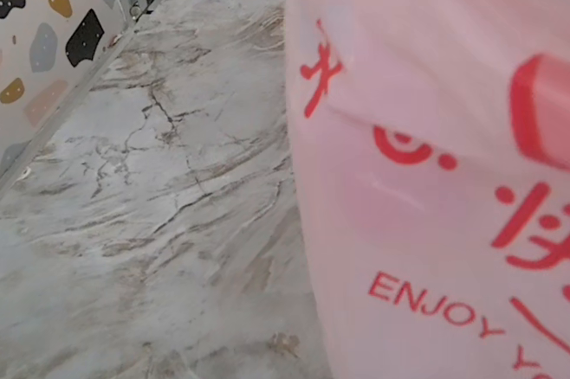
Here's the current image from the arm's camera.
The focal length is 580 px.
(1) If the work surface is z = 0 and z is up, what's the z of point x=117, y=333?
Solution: 0.0 centimetres
